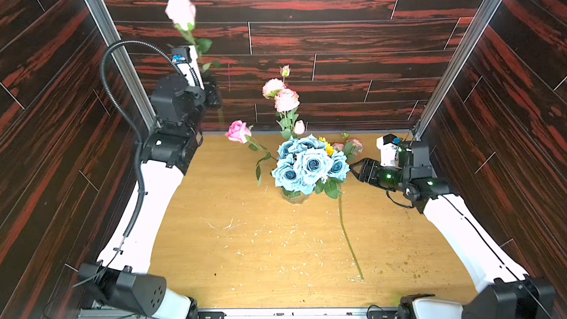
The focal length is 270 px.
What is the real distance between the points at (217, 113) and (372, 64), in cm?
58.5
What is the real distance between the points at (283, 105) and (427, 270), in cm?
68.1
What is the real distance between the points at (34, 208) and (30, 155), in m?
0.124
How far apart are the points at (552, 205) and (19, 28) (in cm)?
129.5
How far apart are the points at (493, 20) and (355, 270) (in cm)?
88.9
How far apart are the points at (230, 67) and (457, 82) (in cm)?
85.4
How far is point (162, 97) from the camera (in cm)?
46.0
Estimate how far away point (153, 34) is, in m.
0.899
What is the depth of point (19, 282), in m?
0.588
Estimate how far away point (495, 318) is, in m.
0.405
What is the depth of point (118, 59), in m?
0.951
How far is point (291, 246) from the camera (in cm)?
90.6
